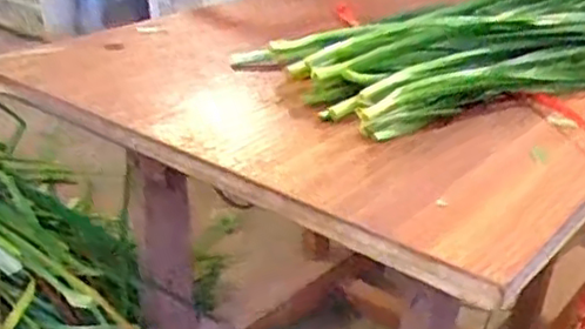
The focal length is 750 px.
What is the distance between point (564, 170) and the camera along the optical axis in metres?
0.43

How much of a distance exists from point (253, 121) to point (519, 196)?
17.1cm

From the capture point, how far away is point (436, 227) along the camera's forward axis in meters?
0.37

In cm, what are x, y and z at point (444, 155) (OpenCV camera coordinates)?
(9.0, -0.6, 43.6)

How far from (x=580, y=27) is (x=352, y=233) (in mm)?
351

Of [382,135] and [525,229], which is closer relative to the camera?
[525,229]

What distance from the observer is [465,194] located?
39.5 centimetres

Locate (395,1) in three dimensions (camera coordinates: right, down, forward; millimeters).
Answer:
(109, -169, 793)

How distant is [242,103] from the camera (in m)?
0.50

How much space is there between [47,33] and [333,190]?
105.9cm

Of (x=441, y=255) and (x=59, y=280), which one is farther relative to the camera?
(x=59, y=280)

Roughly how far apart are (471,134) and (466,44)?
0.10 metres

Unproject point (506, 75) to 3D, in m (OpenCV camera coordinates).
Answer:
(0.150, -0.063, 0.517)

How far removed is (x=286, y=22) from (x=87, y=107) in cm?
23.8

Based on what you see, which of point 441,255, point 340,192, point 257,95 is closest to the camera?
point 441,255

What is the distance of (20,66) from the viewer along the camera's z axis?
51.3cm

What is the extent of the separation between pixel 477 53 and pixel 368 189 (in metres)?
0.19

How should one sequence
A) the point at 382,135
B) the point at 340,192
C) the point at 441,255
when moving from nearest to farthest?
1. the point at 441,255
2. the point at 340,192
3. the point at 382,135

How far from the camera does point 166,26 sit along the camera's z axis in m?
0.60

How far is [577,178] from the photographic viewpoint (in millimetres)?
421

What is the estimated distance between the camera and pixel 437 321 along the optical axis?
1.458 feet

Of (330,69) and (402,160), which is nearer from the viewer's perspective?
(402,160)

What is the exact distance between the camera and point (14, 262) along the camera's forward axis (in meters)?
0.49
